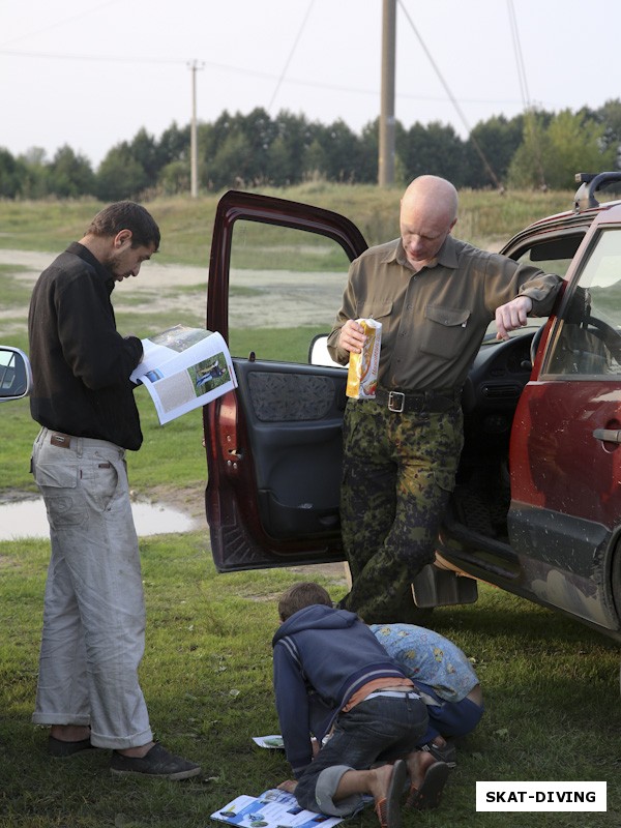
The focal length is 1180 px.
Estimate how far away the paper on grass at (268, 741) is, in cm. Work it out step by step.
Opposite edges: (253, 741), (283, 741)
Real span ≈ 10.8 cm
Apparent span = 283 - 253 = 30 px
Distance from the camera = focal length × real span / apparent span = 1180 × 10.8 / 30 = 424.8 cm
